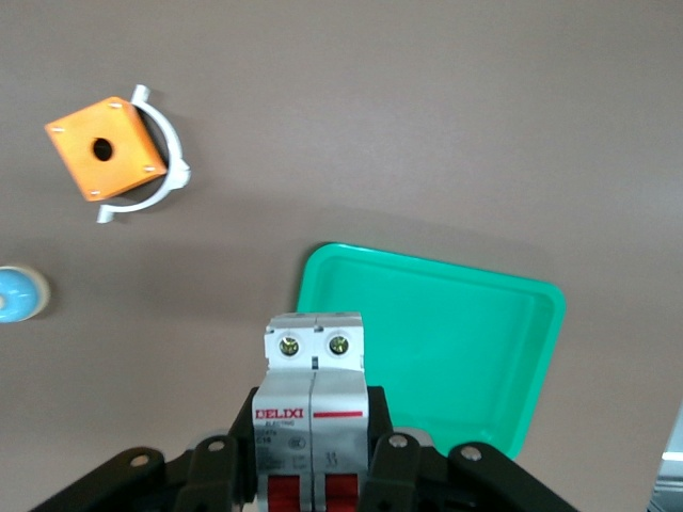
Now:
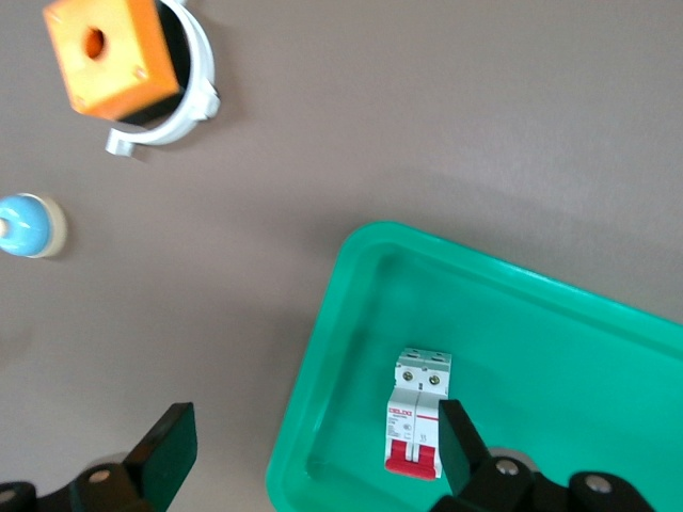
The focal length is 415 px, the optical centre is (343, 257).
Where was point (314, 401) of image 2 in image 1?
hidden
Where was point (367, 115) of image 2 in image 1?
[304, 176]
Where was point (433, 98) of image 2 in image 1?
[345, 162]
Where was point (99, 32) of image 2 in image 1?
[104, 140]
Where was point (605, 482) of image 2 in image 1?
on the gripper
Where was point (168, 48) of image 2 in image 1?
[149, 141]
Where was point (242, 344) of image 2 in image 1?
[235, 343]
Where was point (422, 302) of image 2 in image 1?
[356, 287]
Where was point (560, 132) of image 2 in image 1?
[418, 177]
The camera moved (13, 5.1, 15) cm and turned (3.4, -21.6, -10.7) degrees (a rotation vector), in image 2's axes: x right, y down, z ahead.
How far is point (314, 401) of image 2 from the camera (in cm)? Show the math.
Same point in image 1: hidden, so can't triangulate
Depth ≈ 32.7 cm
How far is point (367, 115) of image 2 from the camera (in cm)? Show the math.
Same point in image 1: (304, 176)
Lens distortion: small
With the camera's turn undone = (304, 176) rotated by (-3.4, 21.6, 10.7) degrees = (477, 208)
Shift in x = 477 - 367 = 110 px
Pixels from centre = 477 - 343 = 134 px
Depth = (focal length * move right - pixels from centre * move ahead) / shift = (415 * 13 - 134 * 15) / 110 = (5395 - 2010) / 110 = 3385 / 110 = 30.8 cm
